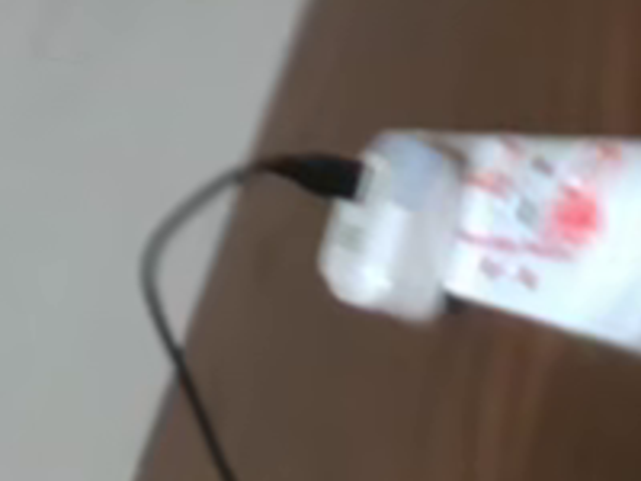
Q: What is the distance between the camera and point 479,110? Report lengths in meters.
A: Looks like 0.465 meters.
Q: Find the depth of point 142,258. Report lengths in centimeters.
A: Estimated at 66.9 centimeters.
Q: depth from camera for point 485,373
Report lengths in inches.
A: The depth is 15.7 inches.
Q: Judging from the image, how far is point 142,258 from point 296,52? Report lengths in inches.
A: It's about 6.6 inches.
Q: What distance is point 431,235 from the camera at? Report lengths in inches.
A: Somewhere near 15.3 inches.
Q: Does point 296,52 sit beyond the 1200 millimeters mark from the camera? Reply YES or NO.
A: NO
